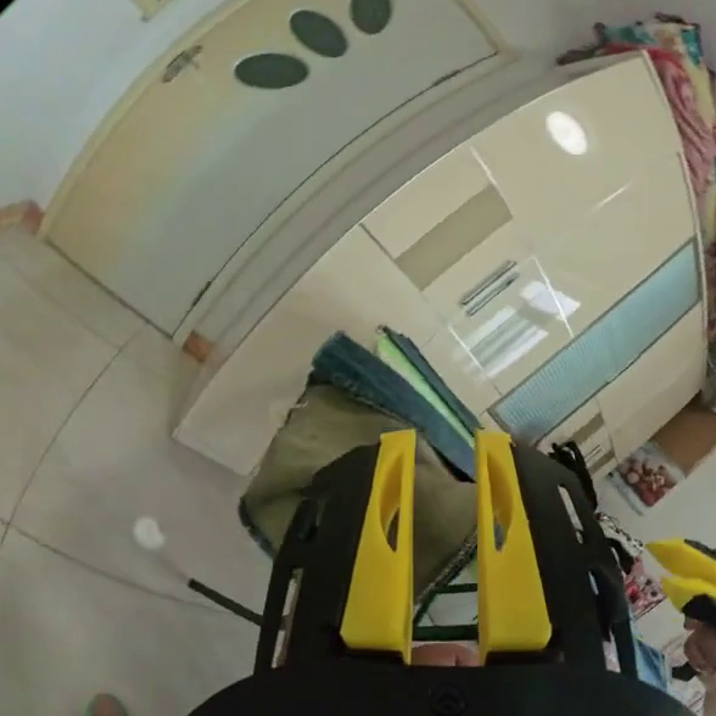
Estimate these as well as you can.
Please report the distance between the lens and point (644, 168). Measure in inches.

41.5

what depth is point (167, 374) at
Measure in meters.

1.441

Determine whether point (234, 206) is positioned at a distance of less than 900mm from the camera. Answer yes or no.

no

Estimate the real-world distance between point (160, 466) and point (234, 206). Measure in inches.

46.0

